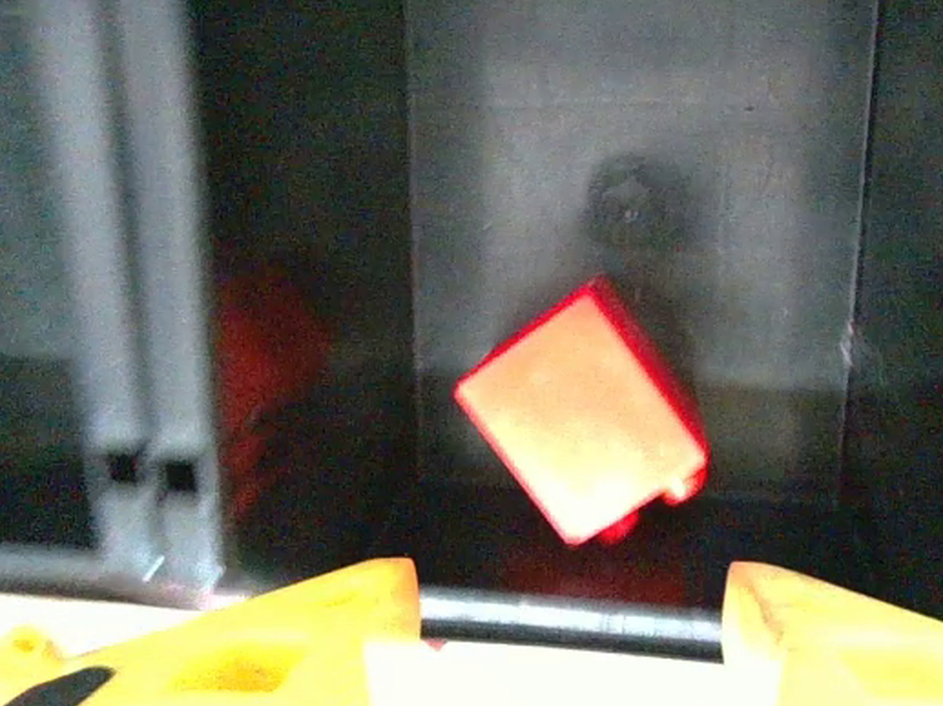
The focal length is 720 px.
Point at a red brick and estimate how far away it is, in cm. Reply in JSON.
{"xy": [580, 409], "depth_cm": 13.2}
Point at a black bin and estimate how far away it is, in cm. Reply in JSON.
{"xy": [639, 139], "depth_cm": 15.2}
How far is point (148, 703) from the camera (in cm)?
5.9
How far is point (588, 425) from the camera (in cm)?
13.3
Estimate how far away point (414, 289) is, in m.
0.164
